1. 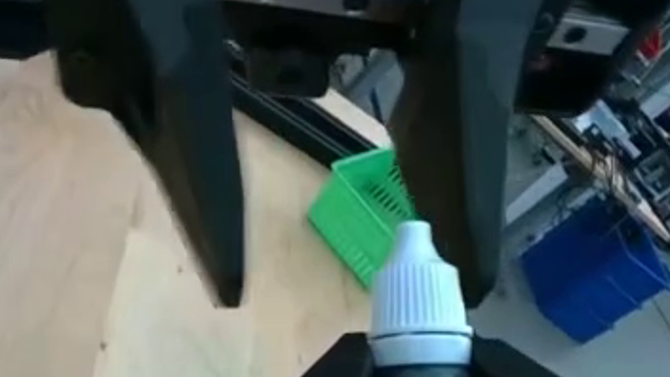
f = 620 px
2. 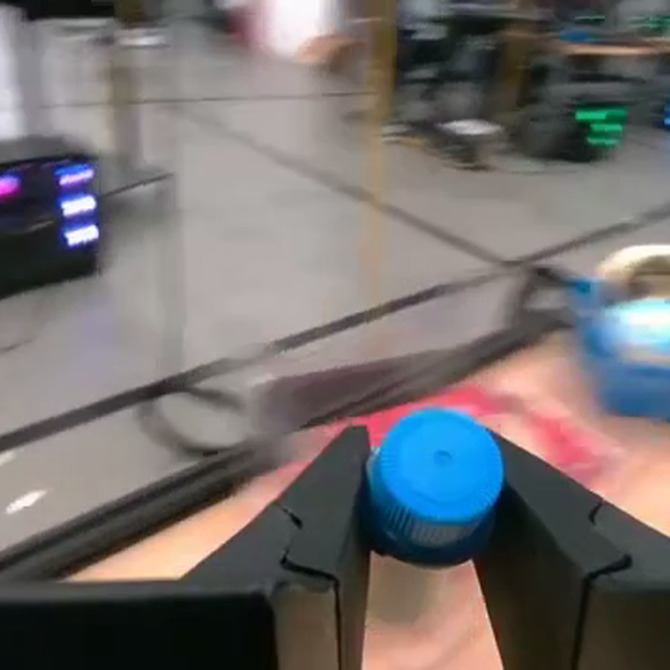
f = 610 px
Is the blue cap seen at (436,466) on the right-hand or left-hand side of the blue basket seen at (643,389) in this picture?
Left
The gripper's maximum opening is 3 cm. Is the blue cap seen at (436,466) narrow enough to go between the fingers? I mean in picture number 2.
Yes
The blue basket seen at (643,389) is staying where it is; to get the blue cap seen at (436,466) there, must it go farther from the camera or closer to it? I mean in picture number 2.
Farther
